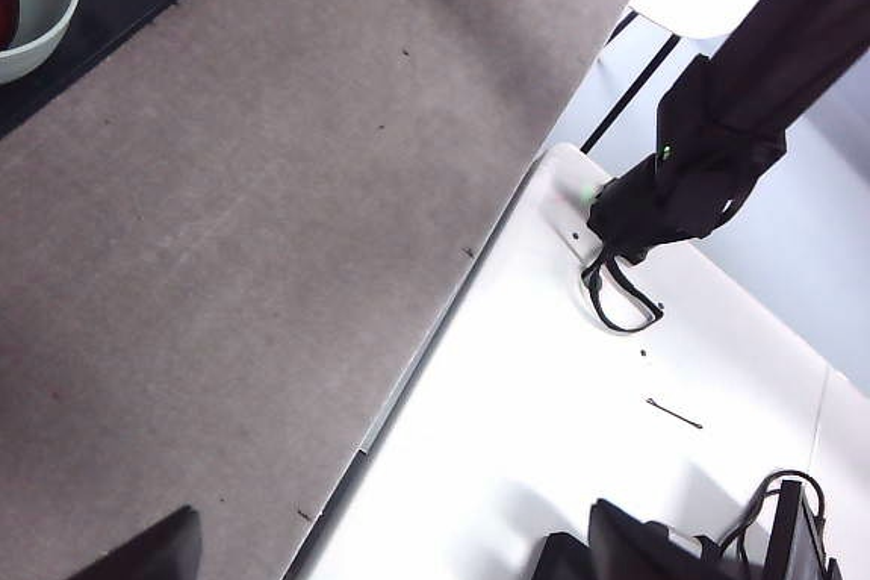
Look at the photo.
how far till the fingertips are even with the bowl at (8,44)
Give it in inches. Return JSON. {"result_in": 11.3}
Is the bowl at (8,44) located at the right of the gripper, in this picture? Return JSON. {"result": false}
